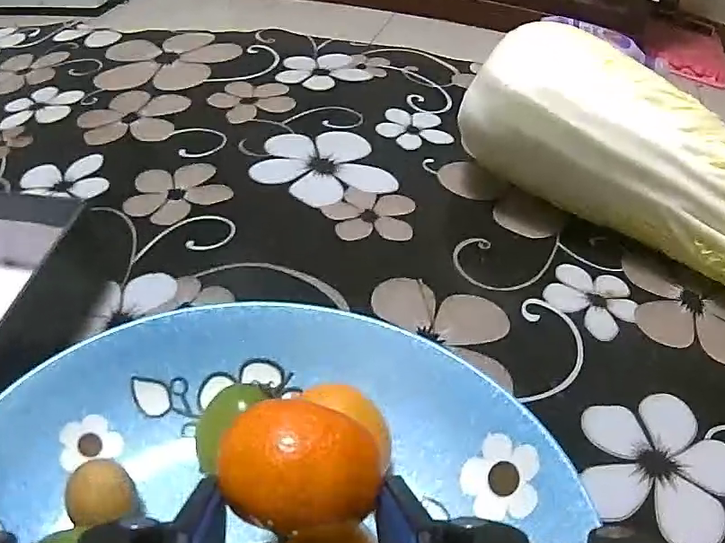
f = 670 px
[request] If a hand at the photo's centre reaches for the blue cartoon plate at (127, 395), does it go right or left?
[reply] Left.
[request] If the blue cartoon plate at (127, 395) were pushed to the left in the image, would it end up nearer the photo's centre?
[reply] No.
